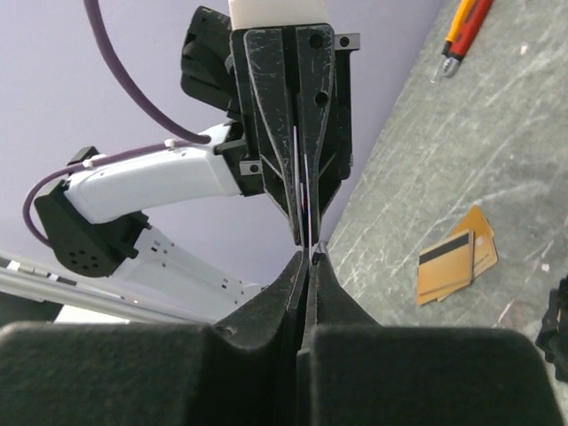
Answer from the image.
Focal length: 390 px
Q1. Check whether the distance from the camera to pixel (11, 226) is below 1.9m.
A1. yes

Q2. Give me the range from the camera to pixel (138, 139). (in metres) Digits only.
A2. 0.773

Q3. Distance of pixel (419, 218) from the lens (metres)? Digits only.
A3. 0.493

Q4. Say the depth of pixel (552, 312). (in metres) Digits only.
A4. 0.258

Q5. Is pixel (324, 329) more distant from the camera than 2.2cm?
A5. yes

